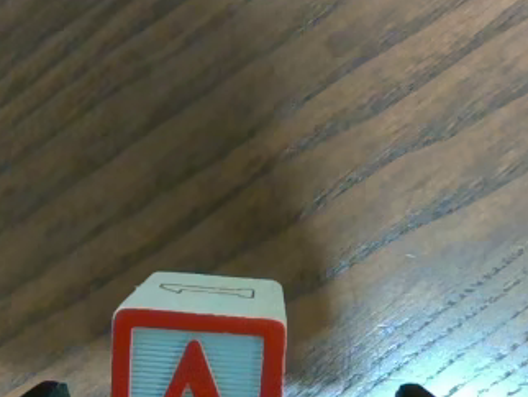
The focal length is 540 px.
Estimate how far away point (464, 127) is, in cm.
11.2
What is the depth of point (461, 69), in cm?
11.1
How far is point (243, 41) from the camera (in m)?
0.11
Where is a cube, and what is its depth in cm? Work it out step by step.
Pixel: (200, 322)
Edges: (111, 369), (281, 382)
Size in the image = √((281 − 111)² + (382 − 369)²) = 170 px
Physical size ≈ 2.8 cm
Depth = focal length × physical size / size in the image = 540 × 2.8 / 170 = 8.9 cm
